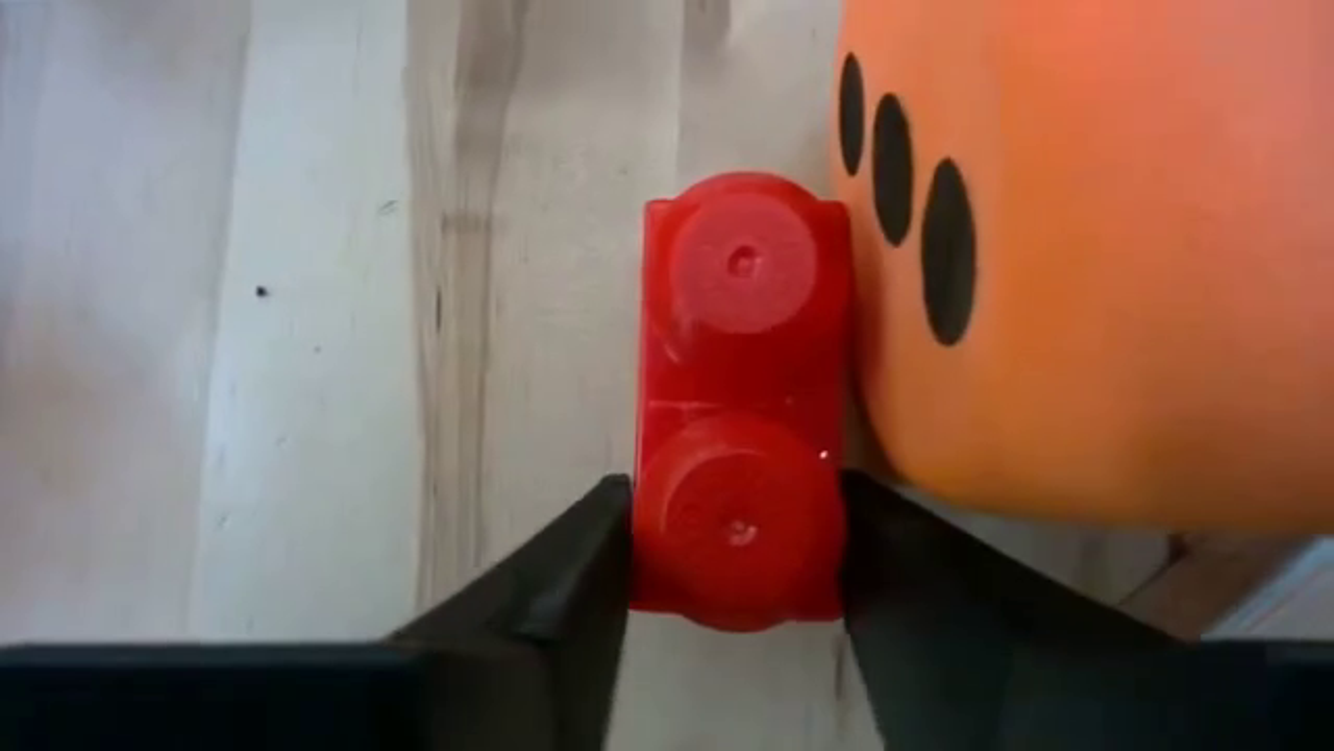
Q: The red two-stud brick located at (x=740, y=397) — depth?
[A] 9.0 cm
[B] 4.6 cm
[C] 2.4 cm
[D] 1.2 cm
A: A
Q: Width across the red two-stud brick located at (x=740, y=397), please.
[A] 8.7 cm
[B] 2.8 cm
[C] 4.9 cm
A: B
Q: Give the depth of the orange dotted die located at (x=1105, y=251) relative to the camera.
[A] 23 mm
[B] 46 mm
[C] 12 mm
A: B
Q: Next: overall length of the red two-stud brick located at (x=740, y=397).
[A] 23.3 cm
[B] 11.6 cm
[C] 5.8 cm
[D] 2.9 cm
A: C
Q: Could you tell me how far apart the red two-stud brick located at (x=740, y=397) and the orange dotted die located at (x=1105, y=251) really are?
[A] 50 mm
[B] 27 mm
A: A
